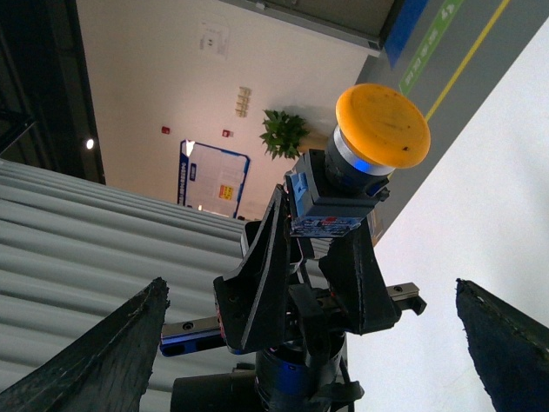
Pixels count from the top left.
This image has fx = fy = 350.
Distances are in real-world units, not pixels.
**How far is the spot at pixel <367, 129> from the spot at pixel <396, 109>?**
1.8 cm

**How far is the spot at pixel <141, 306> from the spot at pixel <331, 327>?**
14.2 cm

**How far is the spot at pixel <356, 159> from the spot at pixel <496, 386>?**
7.9 cm

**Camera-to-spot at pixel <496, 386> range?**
8.2 cm

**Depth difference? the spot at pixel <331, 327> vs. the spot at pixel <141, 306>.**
11.7 cm

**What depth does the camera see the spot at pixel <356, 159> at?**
12.6 cm

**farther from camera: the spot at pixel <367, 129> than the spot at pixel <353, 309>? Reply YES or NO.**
NO

